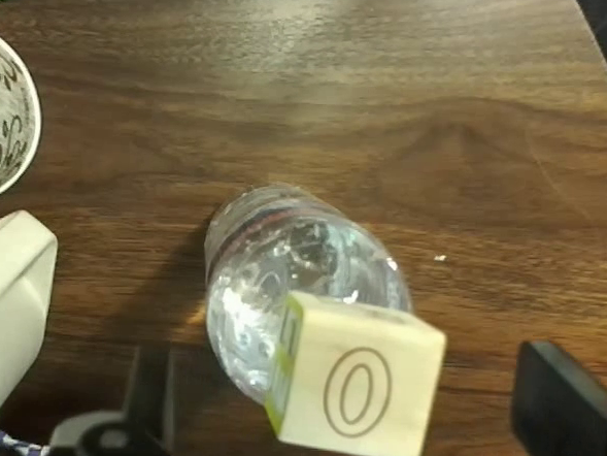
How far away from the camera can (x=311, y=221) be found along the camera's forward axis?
0.772ft

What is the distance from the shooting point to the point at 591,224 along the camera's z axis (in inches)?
15.94

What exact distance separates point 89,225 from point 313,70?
5.30 inches

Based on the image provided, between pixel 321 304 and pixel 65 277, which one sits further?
pixel 65 277

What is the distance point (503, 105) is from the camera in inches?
15.39

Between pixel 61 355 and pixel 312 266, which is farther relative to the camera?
pixel 61 355

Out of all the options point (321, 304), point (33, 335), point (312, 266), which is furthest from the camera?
point (33, 335)

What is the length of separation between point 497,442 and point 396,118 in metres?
0.182

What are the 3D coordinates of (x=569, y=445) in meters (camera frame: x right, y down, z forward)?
(0.049, 0.040, 0.144)

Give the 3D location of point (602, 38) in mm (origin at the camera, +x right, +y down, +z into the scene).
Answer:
(522, -332, 1448)

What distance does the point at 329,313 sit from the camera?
0.161 m

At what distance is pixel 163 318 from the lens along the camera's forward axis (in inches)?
15.16

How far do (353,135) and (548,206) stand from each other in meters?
0.105

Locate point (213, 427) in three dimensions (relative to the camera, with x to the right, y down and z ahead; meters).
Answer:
(-0.048, 0.107, 0.397)

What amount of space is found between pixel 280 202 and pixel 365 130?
111mm

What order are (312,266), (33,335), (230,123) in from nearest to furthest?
(312,266) < (33,335) < (230,123)

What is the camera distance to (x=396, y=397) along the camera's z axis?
16.2 cm

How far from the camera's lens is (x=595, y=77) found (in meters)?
0.395

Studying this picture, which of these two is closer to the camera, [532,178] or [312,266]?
[312,266]

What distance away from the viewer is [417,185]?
15.41 inches

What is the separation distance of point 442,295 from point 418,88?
0.105m

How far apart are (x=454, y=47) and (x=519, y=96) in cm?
4.0

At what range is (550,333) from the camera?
1.348 ft
